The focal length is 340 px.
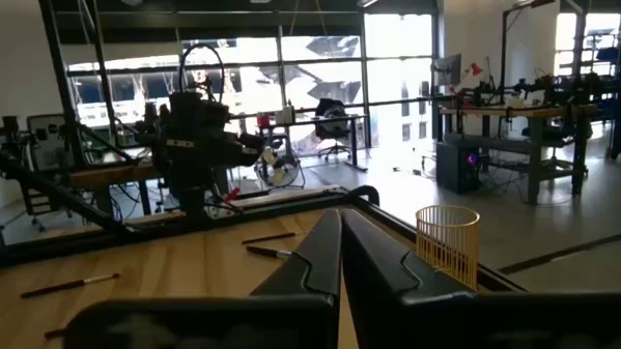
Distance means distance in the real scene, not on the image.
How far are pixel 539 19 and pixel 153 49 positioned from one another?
4.85 metres

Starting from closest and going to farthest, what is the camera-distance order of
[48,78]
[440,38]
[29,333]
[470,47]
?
[29,333]
[48,78]
[470,47]
[440,38]

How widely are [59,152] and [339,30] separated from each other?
4.11 m

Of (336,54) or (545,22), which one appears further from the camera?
(336,54)

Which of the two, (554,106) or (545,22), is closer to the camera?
(554,106)

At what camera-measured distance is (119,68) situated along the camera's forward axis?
4474 millimetres

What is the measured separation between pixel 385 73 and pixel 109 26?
384.2cm

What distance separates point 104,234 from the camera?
0.70 meters

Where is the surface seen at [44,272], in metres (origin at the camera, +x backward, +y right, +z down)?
(-0.587, -0.462, 0.171)

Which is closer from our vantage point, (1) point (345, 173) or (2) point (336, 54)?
(1) point (345, 173)

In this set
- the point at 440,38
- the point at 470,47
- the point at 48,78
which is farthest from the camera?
the point at 440,38

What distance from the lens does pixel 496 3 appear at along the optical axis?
4.08 metres

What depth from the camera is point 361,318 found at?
0.08m

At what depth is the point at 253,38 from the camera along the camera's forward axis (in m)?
4.74

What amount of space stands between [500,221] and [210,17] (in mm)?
4287

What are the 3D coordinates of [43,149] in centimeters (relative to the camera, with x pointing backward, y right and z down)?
(-172.2, -136.8, -12.6)

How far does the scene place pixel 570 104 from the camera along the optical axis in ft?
9.79

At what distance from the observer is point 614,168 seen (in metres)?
3.86

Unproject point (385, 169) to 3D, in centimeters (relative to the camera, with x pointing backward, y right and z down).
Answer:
(-458.0, 101.2, -7.0)

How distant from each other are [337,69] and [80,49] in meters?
3.39

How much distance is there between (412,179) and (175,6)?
382.3 centimetres

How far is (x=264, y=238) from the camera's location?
666mm

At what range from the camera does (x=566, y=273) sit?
6.321 feet
